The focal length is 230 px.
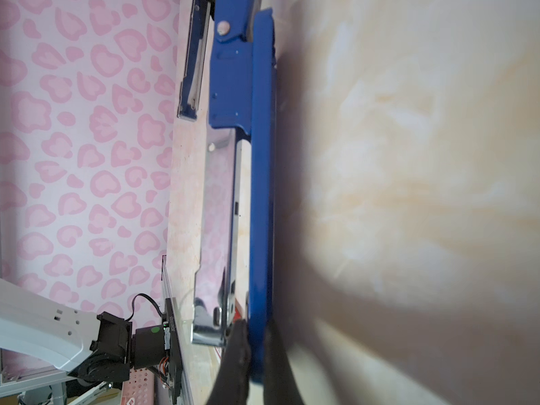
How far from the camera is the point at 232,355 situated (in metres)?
0.072

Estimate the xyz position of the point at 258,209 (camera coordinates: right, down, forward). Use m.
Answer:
(-0.004, 0.002, 0.085)

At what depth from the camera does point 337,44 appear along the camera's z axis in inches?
3.41

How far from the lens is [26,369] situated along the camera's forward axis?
600mm

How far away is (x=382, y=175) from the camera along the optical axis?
70mm

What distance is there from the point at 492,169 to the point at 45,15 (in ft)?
2.728

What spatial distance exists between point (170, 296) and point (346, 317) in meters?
0.529

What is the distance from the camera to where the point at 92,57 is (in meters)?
0.550

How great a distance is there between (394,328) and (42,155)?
783mm

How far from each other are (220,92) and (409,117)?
71mm

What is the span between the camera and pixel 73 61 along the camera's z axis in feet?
1.750

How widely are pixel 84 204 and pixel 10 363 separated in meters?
0.464

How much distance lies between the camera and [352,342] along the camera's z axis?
80 mm

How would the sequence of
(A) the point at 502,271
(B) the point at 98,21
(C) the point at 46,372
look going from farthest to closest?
(C) the point at 46,372 > (B) the point at 98,21 > (A) the point at 502,271

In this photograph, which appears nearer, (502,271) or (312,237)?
(502,271)

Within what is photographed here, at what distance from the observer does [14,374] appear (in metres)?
0.586

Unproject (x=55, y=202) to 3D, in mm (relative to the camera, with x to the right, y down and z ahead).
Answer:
(-569, 0, 561)

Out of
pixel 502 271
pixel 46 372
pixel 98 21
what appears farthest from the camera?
pixel 46 372

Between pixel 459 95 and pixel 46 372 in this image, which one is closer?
pixel 459 95

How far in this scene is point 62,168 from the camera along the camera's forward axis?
557mm

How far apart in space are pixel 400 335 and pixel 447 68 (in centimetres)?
6.6

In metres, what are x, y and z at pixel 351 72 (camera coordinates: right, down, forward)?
(0.028, -0.042, 0.081)

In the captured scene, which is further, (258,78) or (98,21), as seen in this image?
(98,21)
